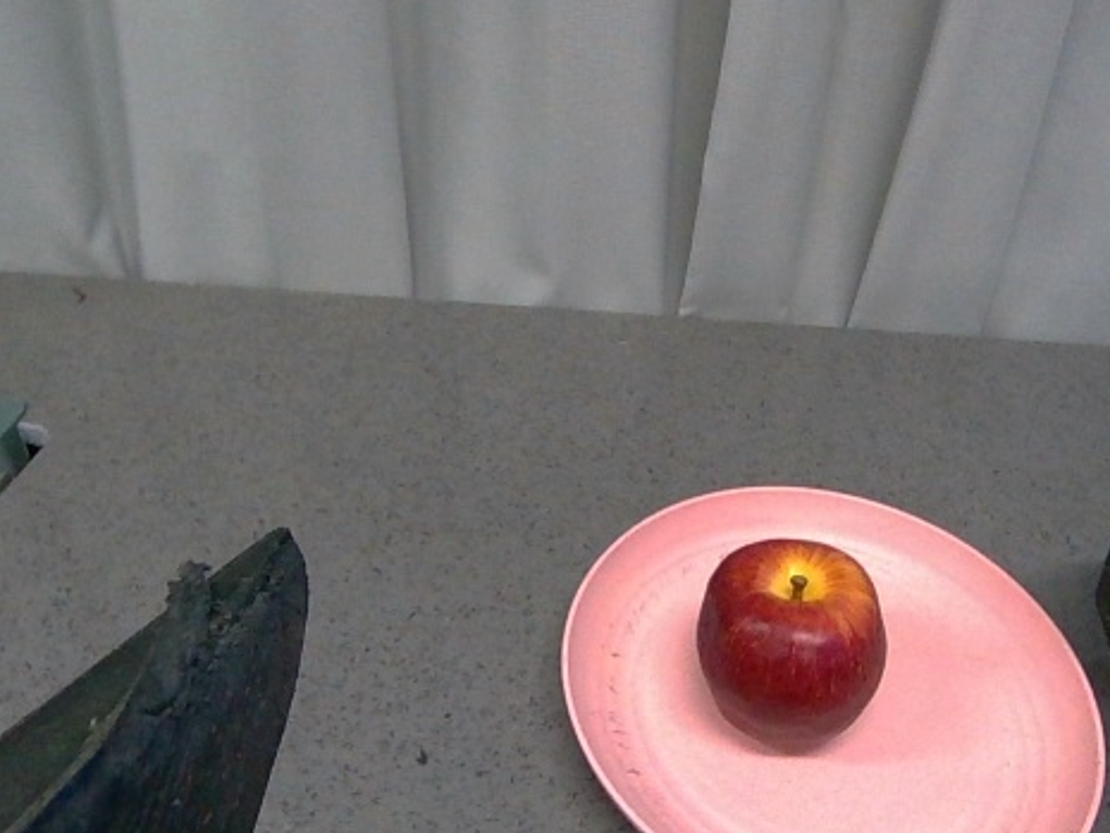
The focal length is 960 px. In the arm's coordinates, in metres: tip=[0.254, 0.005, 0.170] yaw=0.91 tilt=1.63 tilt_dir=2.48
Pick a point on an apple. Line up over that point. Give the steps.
Apple: at (788, 624)
Spot straight below the gripper: below the picture
Gap right in the picture ≈ 0.066 m
Gap up in the picture ≈ 0.199 m
Picture right, in the arm's axes = (cos(yaw), sin(yaw)) = (cos(0.91), sin(0.91)) = (0.614, 0.790)
Picture up, in the arm's axes = (-sin(yaw), cos(yaw)) = (-0.790, 0.614)
Move = gap right × picture right + gap up × picture up = 0.066 × (0.614, 0.790) + 0.199 × (-0.790, 0.614) = (-0.117, 0.174) m
Goal = tip + move = (0.254, 0.005) + (-0.117, 0.174) = (0.137, 0.179) m
Length of the move = √((-0.117)² + 0.174²) = 0.210 m
Lined up already (within 0.02 m)? 0.210 ≥ 0.02, so no
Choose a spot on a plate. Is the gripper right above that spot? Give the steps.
Plate: at (948, 807)
Spot straight below the gripper: below the picture
Gap right in the picture ≈ 0.135 m
Gap up in the picture ≈ 0.178 m
Picture right, in the arm's axes = (cos(yaw), sin(yaw)) = (cos(0.91), sin(0.91)) = (0.614, 0.790)
Picture up, in the arm's axes = (-sin(yaw), cos(yaw)) = (-0.790, 0.614)
Move = gap right × picture right + gap up × picture up = 0.135 × (0.614, 0.790) + 0.178 × (-0.790, 0.614) = (-0.058, 0.216) m
Goal = tip + move = (0.254, 0.005) + (-0.058, 0.216) = (0.196, 0.221) m
Length of the move = √((-0.058)² + 0.216²) = 0.224 m
Lined up (within 0.02 m)? 0.224 ≥ 0.02, so no
